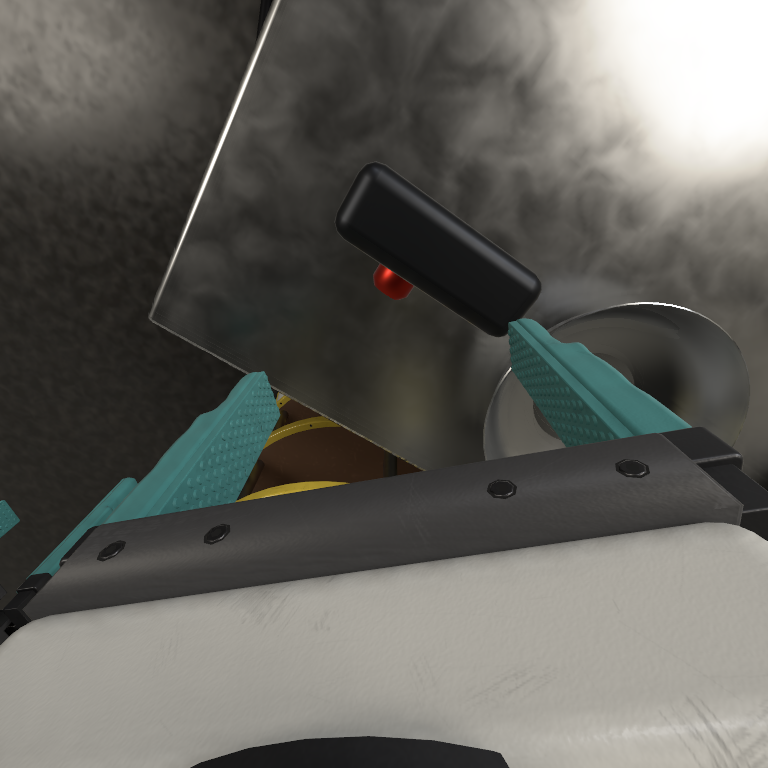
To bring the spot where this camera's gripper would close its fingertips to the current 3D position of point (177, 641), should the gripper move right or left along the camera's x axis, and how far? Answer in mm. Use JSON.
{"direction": "left", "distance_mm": 29}

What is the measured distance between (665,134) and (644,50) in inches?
3.40

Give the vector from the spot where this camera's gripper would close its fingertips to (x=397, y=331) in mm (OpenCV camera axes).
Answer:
(17, -66, 365)

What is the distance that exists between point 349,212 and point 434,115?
29.3 cm

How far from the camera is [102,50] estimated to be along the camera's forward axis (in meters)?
1.137

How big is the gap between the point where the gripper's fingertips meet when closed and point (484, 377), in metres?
0.416

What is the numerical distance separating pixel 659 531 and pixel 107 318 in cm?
177.1

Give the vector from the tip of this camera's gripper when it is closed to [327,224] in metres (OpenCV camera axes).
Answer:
(-0.071, -0.190, 0.310)

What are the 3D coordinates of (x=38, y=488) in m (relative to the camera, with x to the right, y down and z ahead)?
(-1.539, 0.466, 1.798)

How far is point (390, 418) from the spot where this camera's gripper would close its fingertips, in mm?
426

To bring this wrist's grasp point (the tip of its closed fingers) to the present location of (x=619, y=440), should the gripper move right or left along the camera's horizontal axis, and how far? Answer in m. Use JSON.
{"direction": "right", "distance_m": 0.040}

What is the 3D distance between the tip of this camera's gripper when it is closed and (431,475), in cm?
11.4

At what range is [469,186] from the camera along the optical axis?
0.475 meters

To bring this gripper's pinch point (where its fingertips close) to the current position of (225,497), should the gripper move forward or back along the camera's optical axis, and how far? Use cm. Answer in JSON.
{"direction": "back", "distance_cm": 5.3}

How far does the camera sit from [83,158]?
1251mm

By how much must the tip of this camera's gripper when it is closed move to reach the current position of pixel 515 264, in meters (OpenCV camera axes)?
(0.081, -0.070, 0.070)

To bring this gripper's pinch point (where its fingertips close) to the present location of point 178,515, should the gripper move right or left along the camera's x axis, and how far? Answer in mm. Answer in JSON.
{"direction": "left", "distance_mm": 42}

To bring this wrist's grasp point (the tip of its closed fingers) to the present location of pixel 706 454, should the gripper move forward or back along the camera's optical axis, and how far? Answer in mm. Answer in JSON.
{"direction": "back", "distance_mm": 109}

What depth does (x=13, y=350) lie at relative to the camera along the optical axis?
1.523 meters

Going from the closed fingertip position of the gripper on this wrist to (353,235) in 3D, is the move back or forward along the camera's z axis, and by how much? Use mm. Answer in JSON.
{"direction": "forward", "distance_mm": 61}
